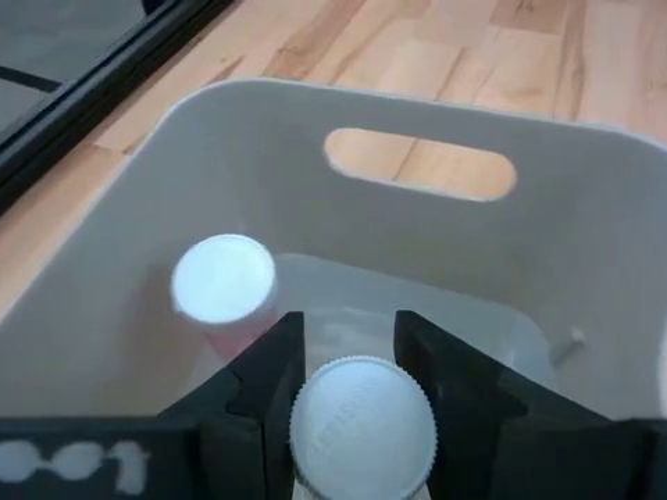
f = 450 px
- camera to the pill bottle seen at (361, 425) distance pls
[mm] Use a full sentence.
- The distance between the camera and the pill bottle seen at (361, 425) comes out to 75mm.
